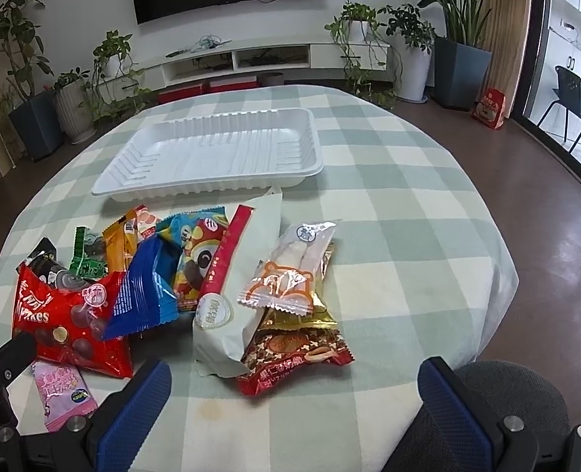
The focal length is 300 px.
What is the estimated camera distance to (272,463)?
5.29 inches

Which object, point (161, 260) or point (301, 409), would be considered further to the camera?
point (161, 260)

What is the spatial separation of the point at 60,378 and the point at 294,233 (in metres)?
0.22

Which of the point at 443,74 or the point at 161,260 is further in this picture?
the point at 443,74

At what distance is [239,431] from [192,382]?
0.152 ft

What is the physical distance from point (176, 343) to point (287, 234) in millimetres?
119

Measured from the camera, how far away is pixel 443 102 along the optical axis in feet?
6.19

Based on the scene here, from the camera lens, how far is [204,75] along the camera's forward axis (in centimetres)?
183.8

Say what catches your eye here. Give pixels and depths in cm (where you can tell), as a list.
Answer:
- tray [214,155]: 39.2 cm
- clear bear packet [293,277]
- pale green bag [239,287]: 18.8 cm
- red-gold packet [298,360]: 16.1 cm

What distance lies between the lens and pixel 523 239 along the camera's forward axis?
971mm

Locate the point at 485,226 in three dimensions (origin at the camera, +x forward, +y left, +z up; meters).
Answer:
(0.275, -0.209, 0.016)

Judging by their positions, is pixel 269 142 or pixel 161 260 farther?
pixel 269 142

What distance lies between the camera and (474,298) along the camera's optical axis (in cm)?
21.1

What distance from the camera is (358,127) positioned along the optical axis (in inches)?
17.36

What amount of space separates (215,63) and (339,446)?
234.7 cm

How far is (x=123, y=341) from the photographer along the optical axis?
0.18m

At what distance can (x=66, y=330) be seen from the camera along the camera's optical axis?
0.16m

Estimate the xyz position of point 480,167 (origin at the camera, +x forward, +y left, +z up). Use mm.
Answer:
(1332, -992, 394)
